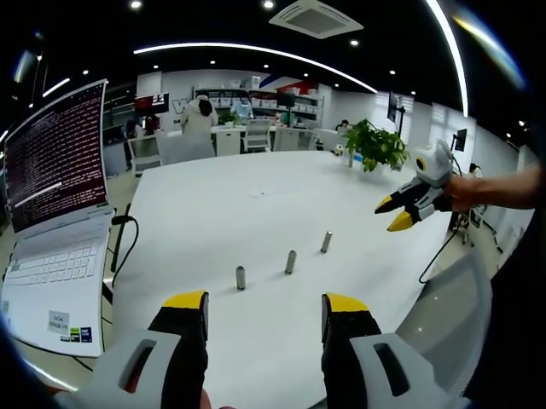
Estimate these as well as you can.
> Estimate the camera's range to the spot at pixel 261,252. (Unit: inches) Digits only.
15.7
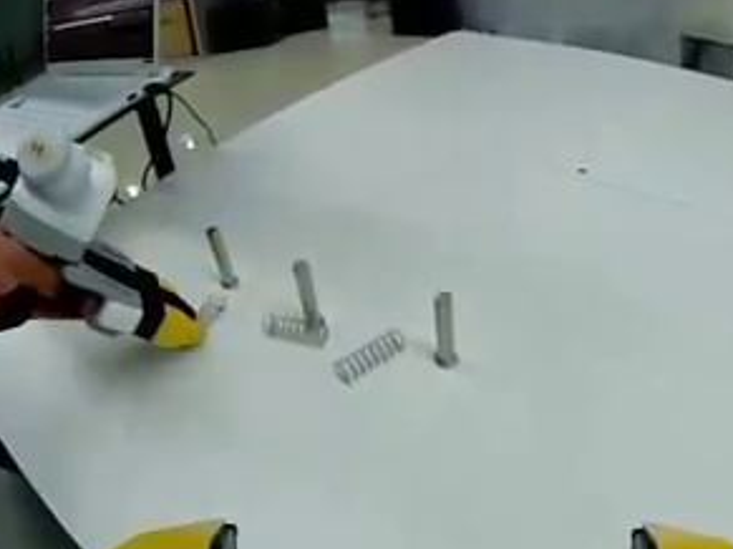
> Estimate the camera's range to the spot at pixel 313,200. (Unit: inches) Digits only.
22.7
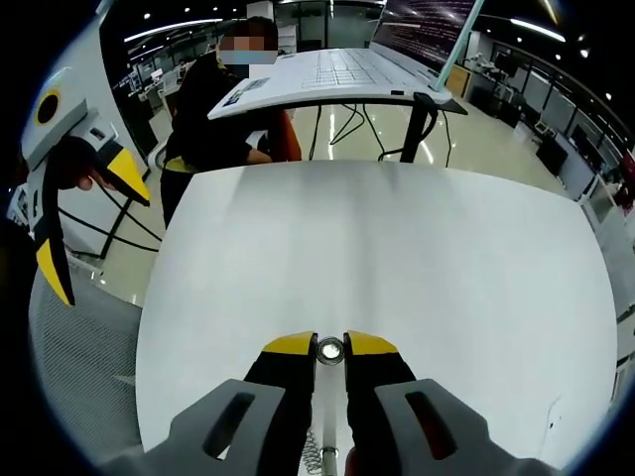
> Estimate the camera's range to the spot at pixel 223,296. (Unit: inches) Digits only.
7.9
